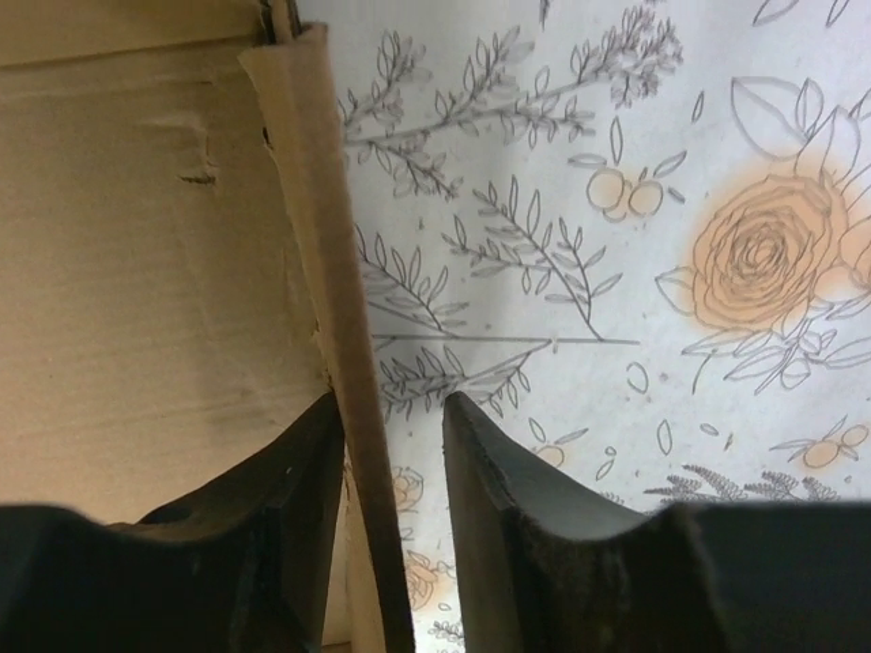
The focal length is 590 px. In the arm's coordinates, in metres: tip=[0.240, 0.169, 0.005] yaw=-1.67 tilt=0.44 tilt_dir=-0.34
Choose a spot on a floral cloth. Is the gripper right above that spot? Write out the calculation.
Floral cloth: pixel (660, 200)
Where the gripper would land: (391, 398)
Gap right in the image ≈ 0.063 m
Gap up in the image ≈ 0.050 m
Image right, in the arm's axes = (cos(yaw), sin(yaw)) = (cos(-1.67), sin(-1.67)) = (-0.099, -0.995)
Image up, in the arm's axes = (-sin(yaw), cos(yaw)) = (0.995, -0.099)
Move = gap right × image right + gap up × image up = 0.063 × (-0.099, -0.995) + 0.050 × (0.995, -0.099) = (0.044, -0.068) m
Goal = tip + move = (0.240, 0.169) + (0.044, -0.068) = (0.284, 0.101) m
Length of the move = √(0.044² + (-0.068)²) = 0.081 m
Lined up (within 0.02 m)? 0.081 ≥ 0.02, so no
